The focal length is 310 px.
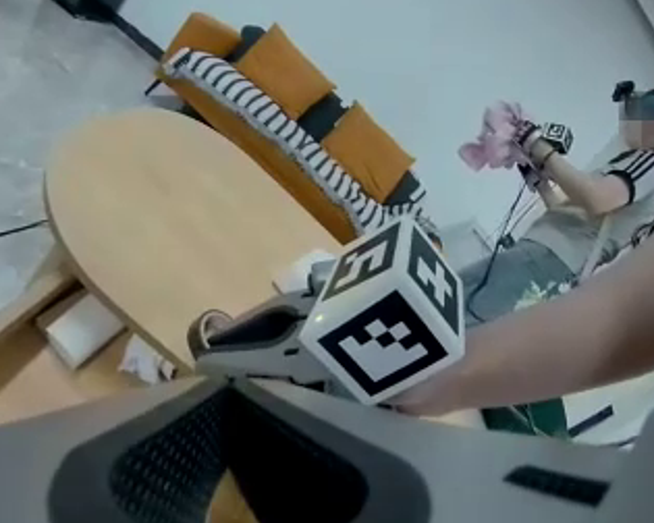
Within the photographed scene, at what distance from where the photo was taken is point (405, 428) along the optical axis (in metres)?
0.087

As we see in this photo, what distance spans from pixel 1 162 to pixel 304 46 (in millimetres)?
1781

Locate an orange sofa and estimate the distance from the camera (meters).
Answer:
(283,90), 1.618 meters

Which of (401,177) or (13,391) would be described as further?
(401,177)

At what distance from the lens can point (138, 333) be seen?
0.230 meters

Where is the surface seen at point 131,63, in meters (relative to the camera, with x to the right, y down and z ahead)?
(-1.106, -1.212, 1.413)

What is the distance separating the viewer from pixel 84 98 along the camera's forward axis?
91.1cm

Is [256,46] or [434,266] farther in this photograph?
[256,46]

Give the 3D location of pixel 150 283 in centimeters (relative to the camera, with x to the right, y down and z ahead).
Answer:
(-15.8, 2.3, 25.6)

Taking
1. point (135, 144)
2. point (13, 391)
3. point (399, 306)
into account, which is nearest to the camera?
point (399, 306)

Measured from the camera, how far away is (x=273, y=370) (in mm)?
212

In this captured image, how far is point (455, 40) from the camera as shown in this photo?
5.486 ft

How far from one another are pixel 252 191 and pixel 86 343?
0.379m

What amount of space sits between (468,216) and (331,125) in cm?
112.9

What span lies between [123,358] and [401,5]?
2182mm

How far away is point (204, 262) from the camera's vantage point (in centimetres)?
33.6

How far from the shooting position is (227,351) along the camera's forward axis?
0.759 feet

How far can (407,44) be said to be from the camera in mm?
1695
